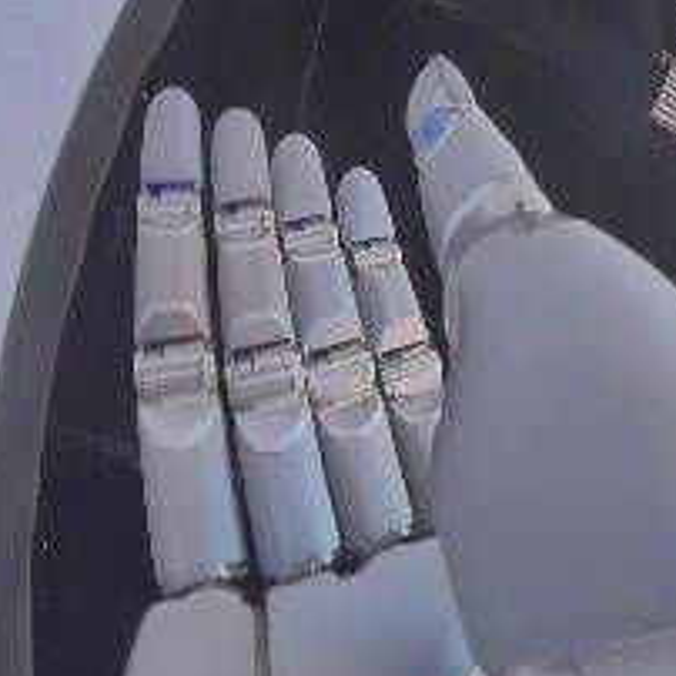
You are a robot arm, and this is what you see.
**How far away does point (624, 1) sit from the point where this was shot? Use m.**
0.853 meters

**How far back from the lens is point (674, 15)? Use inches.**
33.1 inches

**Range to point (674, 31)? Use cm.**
87.3 centimeters

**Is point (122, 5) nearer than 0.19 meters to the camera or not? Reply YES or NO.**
NO

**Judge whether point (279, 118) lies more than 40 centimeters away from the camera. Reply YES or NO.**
YES

